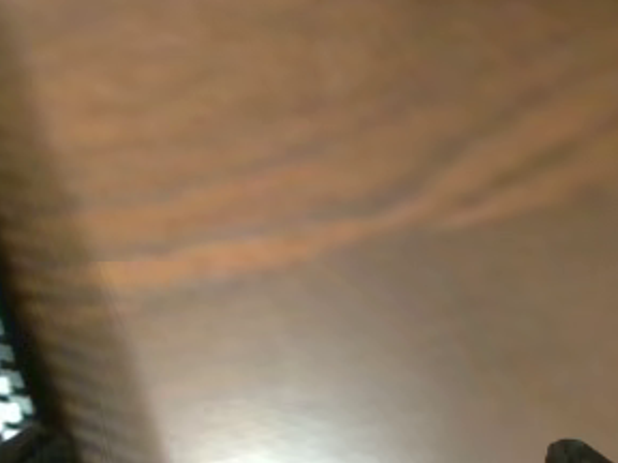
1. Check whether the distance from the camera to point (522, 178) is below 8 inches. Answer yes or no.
no
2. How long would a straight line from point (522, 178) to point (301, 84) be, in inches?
4.2
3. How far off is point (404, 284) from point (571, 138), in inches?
3.8
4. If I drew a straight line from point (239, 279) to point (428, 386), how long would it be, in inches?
3.8
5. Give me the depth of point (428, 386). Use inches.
12.2
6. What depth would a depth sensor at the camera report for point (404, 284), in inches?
12.2
